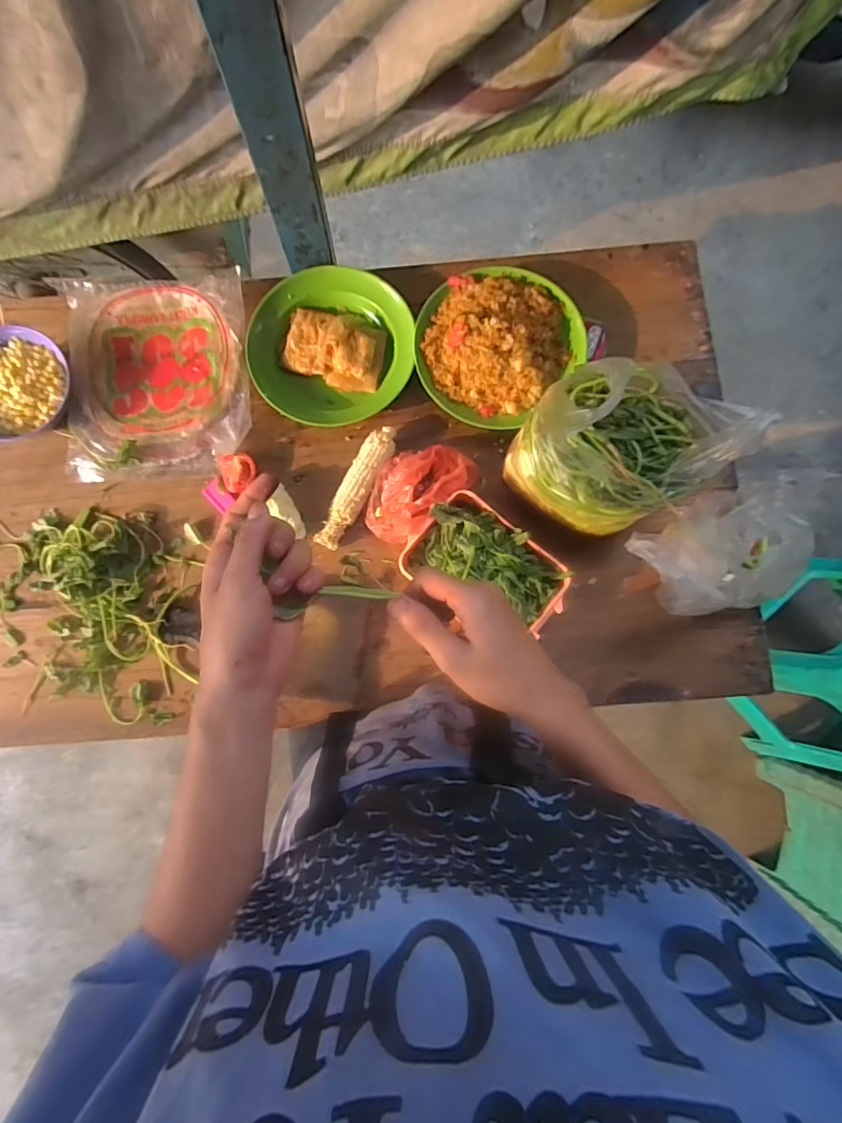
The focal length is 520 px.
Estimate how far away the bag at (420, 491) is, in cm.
61.3
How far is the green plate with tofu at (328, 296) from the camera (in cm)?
67.1
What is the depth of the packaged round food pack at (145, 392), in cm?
67.7
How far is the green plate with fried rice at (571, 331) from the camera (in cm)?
65.3
